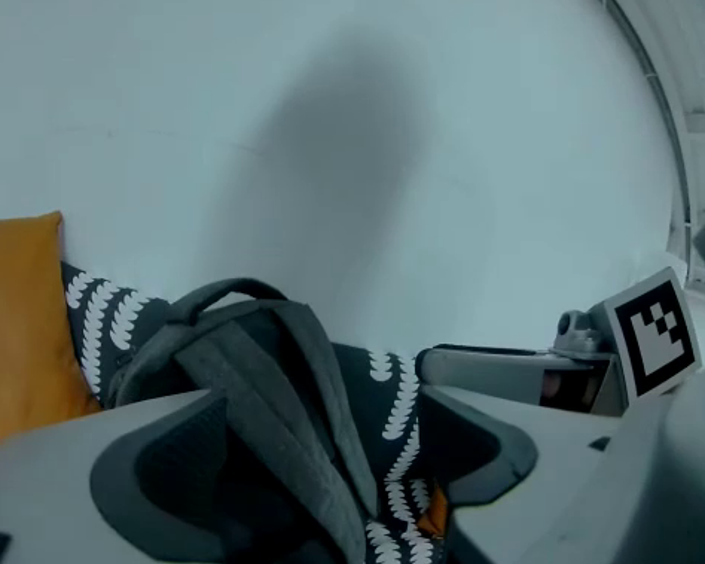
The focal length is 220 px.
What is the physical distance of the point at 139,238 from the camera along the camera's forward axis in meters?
0.297

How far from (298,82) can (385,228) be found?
301 mm

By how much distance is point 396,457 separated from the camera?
43.2 cm

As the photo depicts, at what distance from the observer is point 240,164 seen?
0.316 metres

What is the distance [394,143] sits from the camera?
363 millimetres

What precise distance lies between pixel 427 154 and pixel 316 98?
0.731ft

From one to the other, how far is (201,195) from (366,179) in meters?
0.284

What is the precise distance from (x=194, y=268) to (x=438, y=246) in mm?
462

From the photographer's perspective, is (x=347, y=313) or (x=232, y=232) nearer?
(x=232, y=232)

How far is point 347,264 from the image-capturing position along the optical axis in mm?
404

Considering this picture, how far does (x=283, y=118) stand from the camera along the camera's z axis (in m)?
0.310

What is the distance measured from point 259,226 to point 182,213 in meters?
0.140

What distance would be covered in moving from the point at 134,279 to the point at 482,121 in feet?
2.522

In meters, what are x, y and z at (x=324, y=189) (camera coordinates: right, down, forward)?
(-0.045, -0.156, 0.360)

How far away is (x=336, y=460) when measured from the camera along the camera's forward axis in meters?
0.240

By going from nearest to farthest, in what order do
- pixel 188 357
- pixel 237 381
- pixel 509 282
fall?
pixel 188 357 → pixel 237 381 → pixel 509 282

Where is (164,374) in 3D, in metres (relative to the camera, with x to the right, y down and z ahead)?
(-0.121, 0.062, 0.112)

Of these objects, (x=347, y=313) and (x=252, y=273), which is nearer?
(x=252, y=273)

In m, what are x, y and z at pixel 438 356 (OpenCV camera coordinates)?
(0.068, 0.059, 0.169)

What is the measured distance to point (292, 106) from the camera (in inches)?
12.11

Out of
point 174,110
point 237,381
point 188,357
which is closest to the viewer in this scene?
point 188,357

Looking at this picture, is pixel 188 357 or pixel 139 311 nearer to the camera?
pixel 188 357

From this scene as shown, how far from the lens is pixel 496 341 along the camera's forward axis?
1.798 feet
